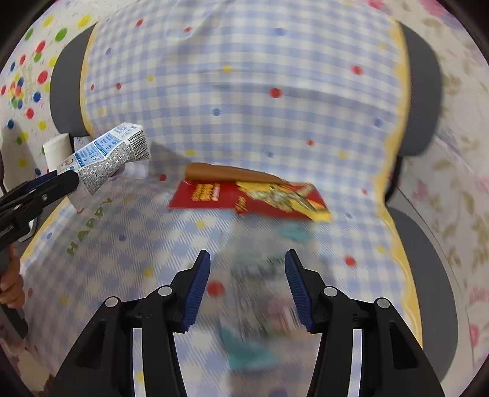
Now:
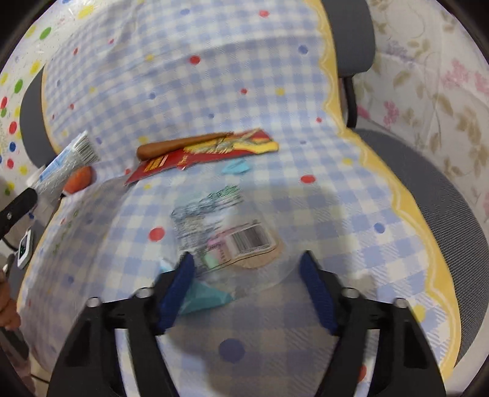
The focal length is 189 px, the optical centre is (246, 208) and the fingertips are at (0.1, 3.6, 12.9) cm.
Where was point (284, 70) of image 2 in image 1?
[353, 136]
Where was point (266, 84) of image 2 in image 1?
[333, 144]
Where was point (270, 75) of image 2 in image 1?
[340, 136]
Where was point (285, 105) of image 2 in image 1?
[341, 169]
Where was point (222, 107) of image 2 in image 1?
[284, 151]
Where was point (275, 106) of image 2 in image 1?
[332, 166]
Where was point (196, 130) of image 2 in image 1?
[249, 163]
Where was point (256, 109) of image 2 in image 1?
[315, 164]
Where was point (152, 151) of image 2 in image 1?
[203, 174]
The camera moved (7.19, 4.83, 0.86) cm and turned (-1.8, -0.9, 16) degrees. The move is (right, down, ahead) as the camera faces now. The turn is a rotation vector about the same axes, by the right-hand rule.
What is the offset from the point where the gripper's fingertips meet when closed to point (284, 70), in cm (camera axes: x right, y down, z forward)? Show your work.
In image 1: (353, 136)
Lens distortion: too large to triangulate
Depth ≈ 21.9 cm
Right of the camera ≈ 5.5 cm
Down from the camera ≈ -20.4 cm
From the fingertips = (right, down, depth) - fingertips = (5.5, -20.4, 21.9) - (0.1, 3.6, 12.9) = (5.4, -24.0, 9.0) cm
If I closed now, would that point be between the fingertips? no
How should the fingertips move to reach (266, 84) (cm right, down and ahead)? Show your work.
In image 1: (333, 144)
Lens distortion: too large to triangulate
Depth ≈ 23.8 cm
Right of the camera ≈ 3.0 cm
Down from the camera ≈ -18.5 cm
From the fingertips = (right, down, depth) - fingertips = (3.0, -18.5, 23.8) - (0.1, 3.6, 12.9) = (2.9, -22.1, 10.9) cm
If I closed now, would that point be between the fingertips? no
